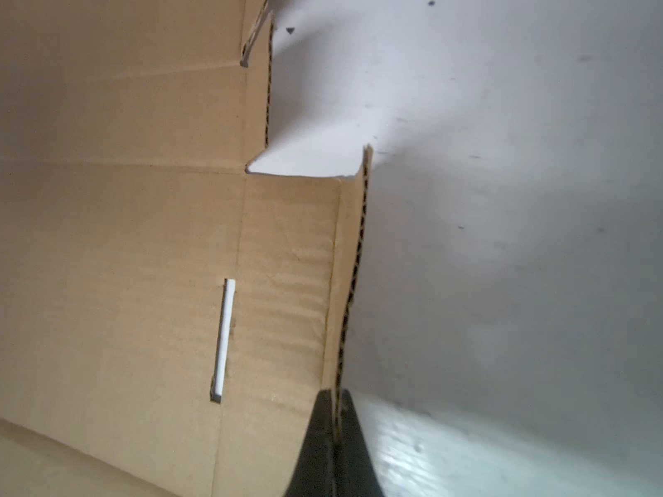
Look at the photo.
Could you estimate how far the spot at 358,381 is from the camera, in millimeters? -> 122 millimeters
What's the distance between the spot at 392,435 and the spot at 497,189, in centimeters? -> 10.3 centimeters
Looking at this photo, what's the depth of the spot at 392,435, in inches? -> 4.6 inches
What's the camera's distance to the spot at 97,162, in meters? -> 0.168 meters
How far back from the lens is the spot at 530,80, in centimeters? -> 10.6 centimeters
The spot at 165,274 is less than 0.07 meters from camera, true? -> No
